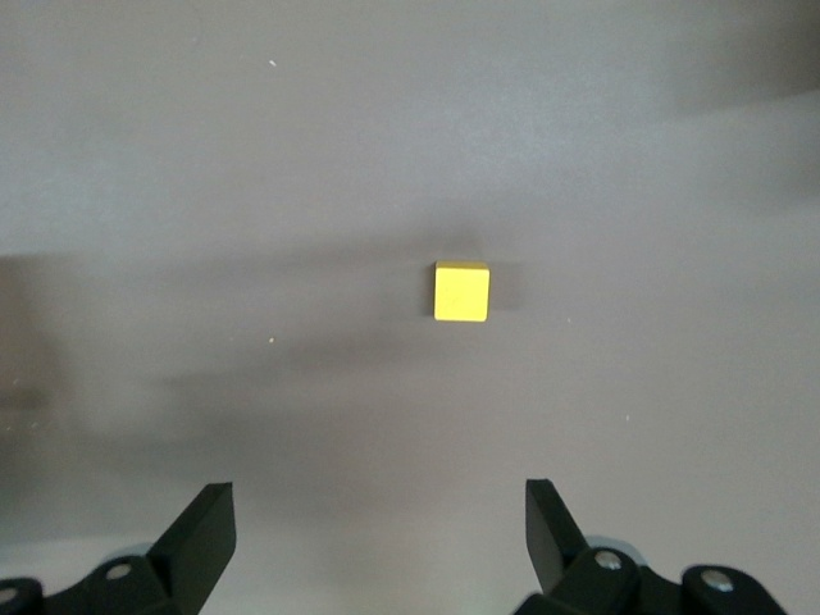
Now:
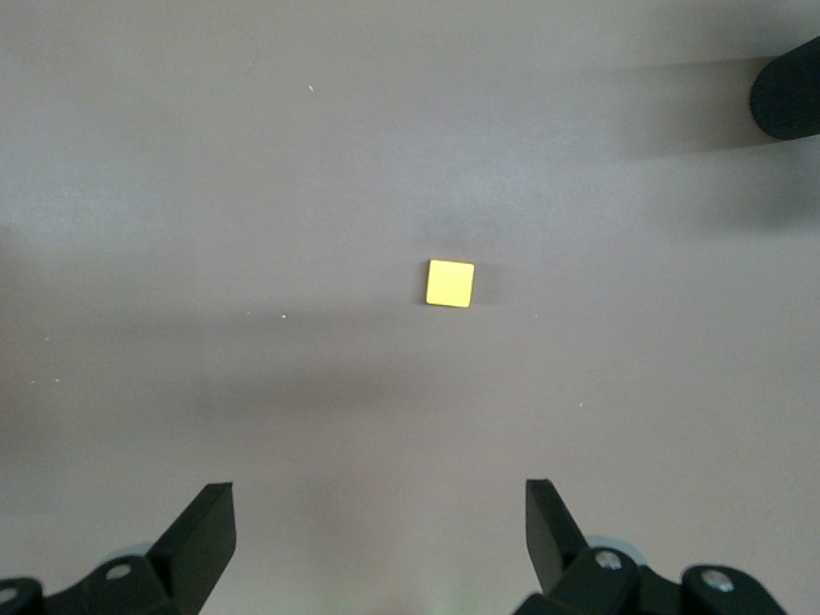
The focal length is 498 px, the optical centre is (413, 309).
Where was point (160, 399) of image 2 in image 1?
[148, 437]
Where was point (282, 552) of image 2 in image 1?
[300, 588]
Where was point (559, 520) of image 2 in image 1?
on the gripper
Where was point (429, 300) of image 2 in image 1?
[439, 316]
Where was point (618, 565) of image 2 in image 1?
on the gripper
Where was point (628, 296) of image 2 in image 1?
[682, 288]
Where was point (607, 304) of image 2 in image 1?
[657, 299]
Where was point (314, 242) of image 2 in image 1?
[297, 252]
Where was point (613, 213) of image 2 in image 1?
[660, 187]
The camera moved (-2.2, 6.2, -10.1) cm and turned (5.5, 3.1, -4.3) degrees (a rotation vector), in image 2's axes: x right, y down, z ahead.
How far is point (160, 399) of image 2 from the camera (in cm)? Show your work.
Same point in image 1: (148, 437)
Lens distortion: small
Without the rotation = (148, 437) rotated by (-5.5, -3.1, 4.3) degrees = (93, 472)
Parallax in y = 472 - 399 = 73 px
Pixels from centre = 472 - 309 = 163 px
Depth = (focal length * move down - pixels from centre * move ahead) / parallax = (498 * 6.2 - 163 * (-10.1)) / 73 = (3087.6 - (-1646.3)) / 73 = 4733.9 / 73 = 64.8 cm
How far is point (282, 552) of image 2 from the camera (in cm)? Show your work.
Same point in image 1: (300, 588)
Lens distortion: small
Without the rotation = (300, 588) rotated by (-5.5, -3.1, 4.3) degrees = (239, 648)
Parallax in y = 648 - 552 = 96 px
Pixels from centre = 648 - 309 = 339 px
Depth = (focal length * move down - pixels from centre * move ahead) / parallax = (498 * 6.2 - 339 * (-10.1)) / 96 = (3087.6 - (-3423.9)) / 96 = 6511.5 / 96 = 67.8 cm
